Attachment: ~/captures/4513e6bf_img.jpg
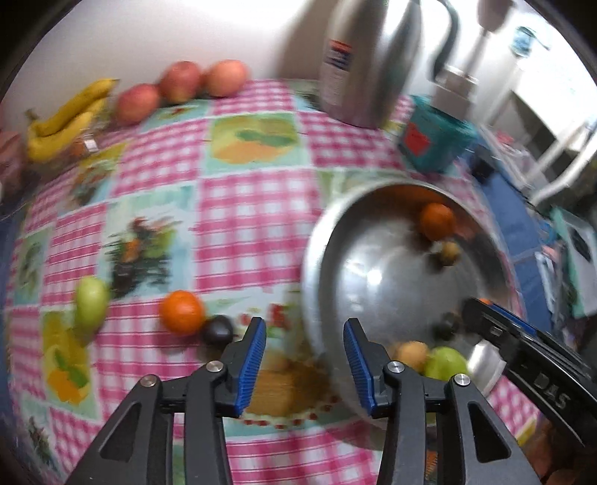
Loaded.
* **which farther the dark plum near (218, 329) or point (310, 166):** point (310, 166)
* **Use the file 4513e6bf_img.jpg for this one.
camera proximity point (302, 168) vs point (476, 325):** point (476, 325)
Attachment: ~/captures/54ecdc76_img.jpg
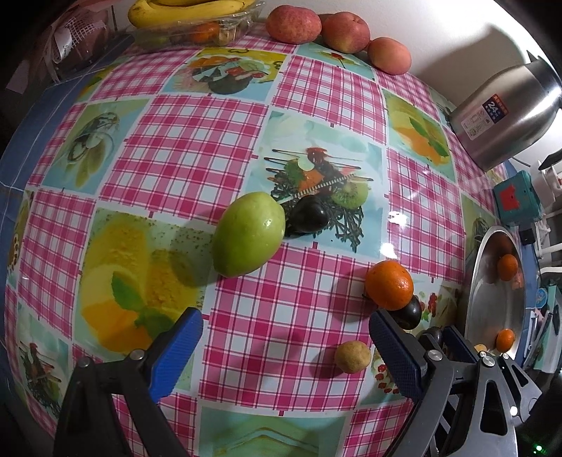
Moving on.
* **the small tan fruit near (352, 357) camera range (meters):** 0.124
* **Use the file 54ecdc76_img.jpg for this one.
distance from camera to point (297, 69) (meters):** 0.190
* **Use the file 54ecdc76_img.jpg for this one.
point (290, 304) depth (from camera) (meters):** 0.144
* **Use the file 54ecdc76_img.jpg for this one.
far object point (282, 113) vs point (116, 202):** point (282, 113)
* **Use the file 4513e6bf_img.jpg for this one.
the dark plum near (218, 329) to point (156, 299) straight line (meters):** 0.073
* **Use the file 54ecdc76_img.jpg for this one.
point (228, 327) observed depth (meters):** 0.134
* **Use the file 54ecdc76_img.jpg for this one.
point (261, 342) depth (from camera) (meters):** 0.136
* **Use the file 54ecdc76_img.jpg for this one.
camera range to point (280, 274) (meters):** 0.147
